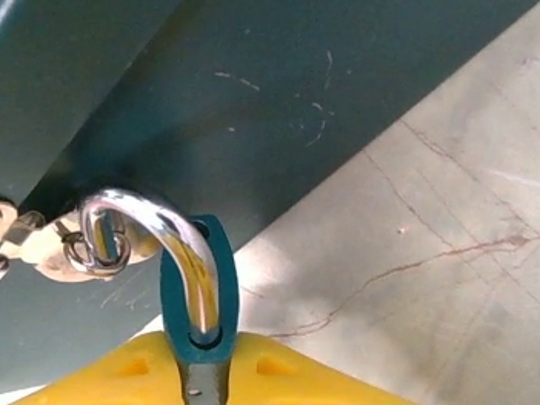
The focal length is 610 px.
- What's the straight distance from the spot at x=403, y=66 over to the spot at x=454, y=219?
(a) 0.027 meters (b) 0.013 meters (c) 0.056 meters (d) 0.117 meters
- a
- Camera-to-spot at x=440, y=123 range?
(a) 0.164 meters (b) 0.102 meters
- b
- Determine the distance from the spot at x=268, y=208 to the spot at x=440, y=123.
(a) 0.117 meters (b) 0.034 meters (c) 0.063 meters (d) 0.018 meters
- b
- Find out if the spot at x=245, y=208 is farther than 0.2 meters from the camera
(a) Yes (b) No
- b
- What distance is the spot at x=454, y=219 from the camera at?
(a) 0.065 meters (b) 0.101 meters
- b
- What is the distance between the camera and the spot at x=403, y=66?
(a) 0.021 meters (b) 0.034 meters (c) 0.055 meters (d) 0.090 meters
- d
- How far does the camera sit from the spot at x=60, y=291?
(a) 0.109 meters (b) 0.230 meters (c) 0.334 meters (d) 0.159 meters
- a
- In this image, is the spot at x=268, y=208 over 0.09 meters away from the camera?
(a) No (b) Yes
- b
